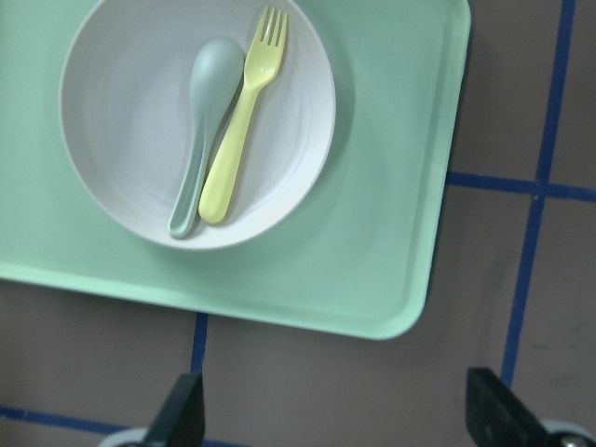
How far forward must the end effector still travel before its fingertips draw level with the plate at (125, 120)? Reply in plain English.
It's 7.1 inches.
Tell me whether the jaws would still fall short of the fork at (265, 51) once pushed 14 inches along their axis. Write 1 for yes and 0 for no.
0
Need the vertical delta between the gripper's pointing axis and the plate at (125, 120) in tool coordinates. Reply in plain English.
That's 4.7 inches up, gripper frame.
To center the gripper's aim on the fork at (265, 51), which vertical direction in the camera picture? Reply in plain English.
Up, in the camera frame.
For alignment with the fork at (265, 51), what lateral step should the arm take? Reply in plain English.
Roughly 1.5 inches to the left.
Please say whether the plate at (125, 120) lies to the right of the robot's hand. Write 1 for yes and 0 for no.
0
